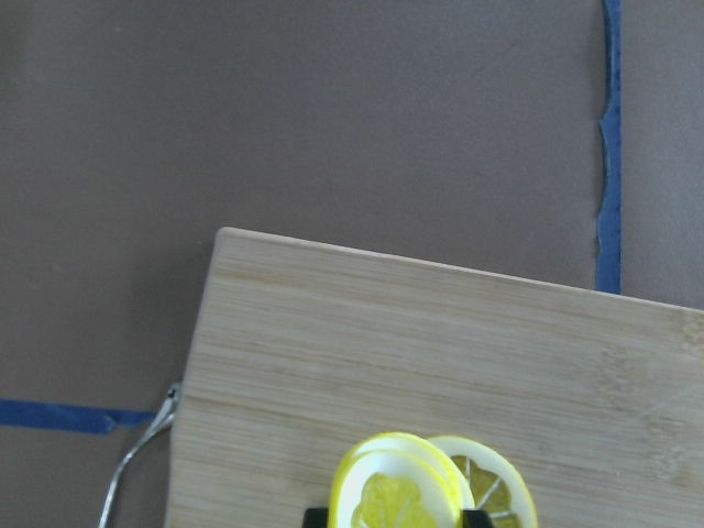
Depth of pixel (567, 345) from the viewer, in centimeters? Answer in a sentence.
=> In this image, the depth of pixel (567, 345) is roughly 18.6 centimeters.
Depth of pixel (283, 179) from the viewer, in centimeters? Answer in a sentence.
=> In this image, the depth of pixel (283, 179) is roughly 21.8 centimeters.
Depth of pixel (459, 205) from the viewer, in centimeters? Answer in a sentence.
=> In this image, the depth of pixel (459, 205) is roughly 21.5 centimeters.
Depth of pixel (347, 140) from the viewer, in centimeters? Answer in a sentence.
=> In this image, the depth of pixel (347, 140) is roughly 22.1 centimeters.
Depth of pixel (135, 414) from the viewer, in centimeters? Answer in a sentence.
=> In this image, the depth of pixel (135, 414) is roughly 20.1 centimeters.
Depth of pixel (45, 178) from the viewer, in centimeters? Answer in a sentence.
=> In this image, the depth of pixel (45, 178) is roughly 21.8 centimeters.
